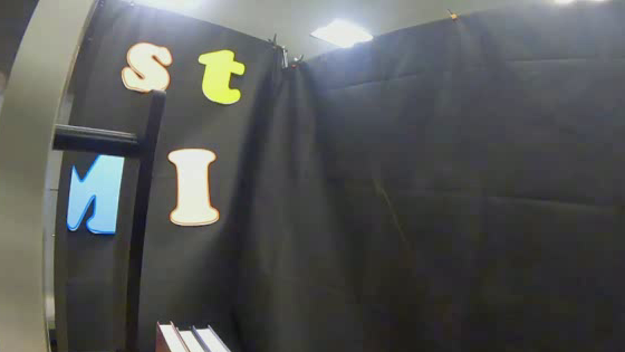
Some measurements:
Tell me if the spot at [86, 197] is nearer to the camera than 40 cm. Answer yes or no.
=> No
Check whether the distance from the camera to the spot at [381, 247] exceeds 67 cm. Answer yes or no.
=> Yes
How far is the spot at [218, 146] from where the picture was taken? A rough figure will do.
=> 122 cm
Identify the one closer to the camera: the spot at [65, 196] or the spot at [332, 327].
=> The spot at [65, 196]
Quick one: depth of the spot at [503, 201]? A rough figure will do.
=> 73 cm
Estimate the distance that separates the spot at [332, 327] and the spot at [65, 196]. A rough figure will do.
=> 83 cm
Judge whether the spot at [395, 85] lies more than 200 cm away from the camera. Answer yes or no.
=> No
